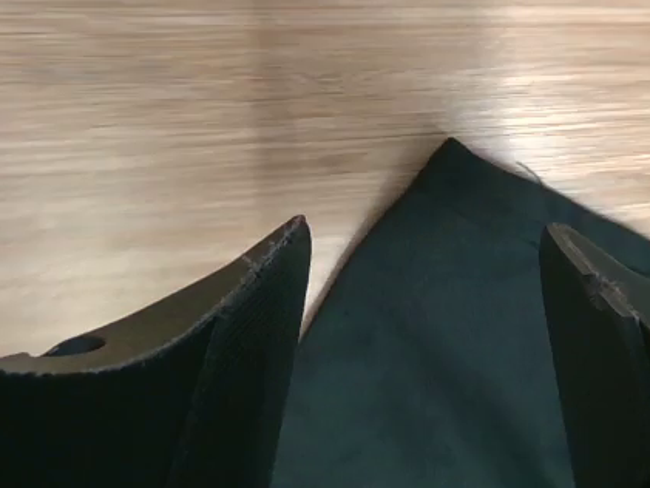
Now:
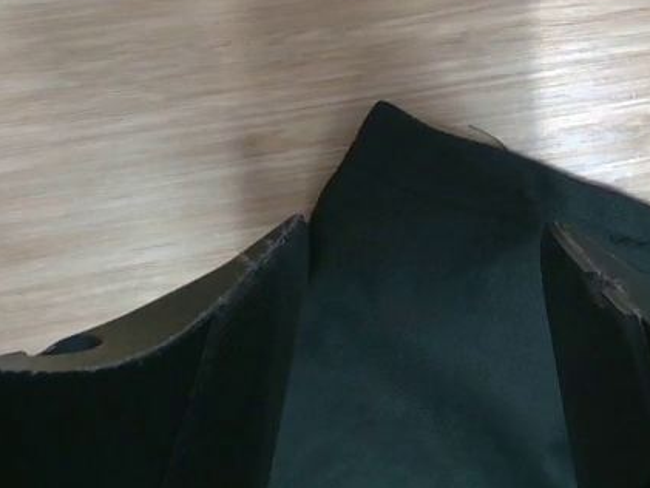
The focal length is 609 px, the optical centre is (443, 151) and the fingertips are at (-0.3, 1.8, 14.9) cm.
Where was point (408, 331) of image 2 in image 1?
[445, 340]
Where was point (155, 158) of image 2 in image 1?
[255, 167]
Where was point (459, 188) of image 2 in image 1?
[503, 217]
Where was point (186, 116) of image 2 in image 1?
[289, 133]
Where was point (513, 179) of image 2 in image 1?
[546, 211]
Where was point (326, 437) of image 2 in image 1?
[361, 435]
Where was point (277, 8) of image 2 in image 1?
[380, 50]
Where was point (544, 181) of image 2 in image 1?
[571, 215]
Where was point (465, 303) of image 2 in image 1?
[495, 319]
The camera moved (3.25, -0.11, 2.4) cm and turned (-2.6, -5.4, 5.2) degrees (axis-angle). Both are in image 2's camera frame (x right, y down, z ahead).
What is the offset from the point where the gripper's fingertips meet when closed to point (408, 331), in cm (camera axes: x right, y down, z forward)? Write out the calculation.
Same point in image 1: (445, 340)
Lens distortion: small
Without the rotation = (445, 340) rotated by (2.6, 5.4, -5.2) degrees = (518, 308)
Disparity in x = 518 - 408 = 110 px
Pixels from centre = 518 - 443 = 75 px
Depth = (focal length * move right - pixels from centre * move ahead) / disparity = (609 * 3.25 - 75 * 2.4) / 110 = (1979.25 - 180) / 110 = 1799.25 / 110 = 16.4 cm
Right of the camera = (x - centre x) * depth / focal length = (408 - 443) * 16.4 / 609 = -0.9 cm
Down from the camera = (y - centre y) * depth / focal length = (331 - 151) * 16.4 / 609 = 4.8 cm
From the fingertips = (right, down, depth) - fingertips = (-0.9, 4.8, 16.4) - (-0.3, 1.8, 14.9) = (-0.6, 3.0, 1.5) cm
Between the fingers? no
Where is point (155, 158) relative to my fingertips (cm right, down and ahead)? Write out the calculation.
Same point in image 1: (255, 167)
Lens distortion: small
Without the rotation = (255, 167) rotated by (2.6, 5.4, -5.2) degrees = (317, 153)
Disparity in x = 317 - 155 = 162 px
Pixels from centre = 317 - 443 = -126 px
Depth = (focal length * move right - pixels from centre * move ahead) / disparity = (609 * 3.25 - (-126) * 2.4) / 162 = (1979.25 - (-302.4)) / 162 = 2281.65 / 162 = 14.1 cm
Right of the camera = (x - centre x) * depth / focal length = (155 - 443) * 14.1 / 609 = -6.7 cm
Down from the camera = (y - centre y) * depth / focal length = (158 - 151) * 14.1 / 609 = 0.2 cm
From the fingertips = (right, down, depth) - fingertips = (-6.7, 0.2, 14.1) - (-0.3, 1.8, 14.9) = (-6.4, -1.6, -0.8) cm
Between the fingers? no
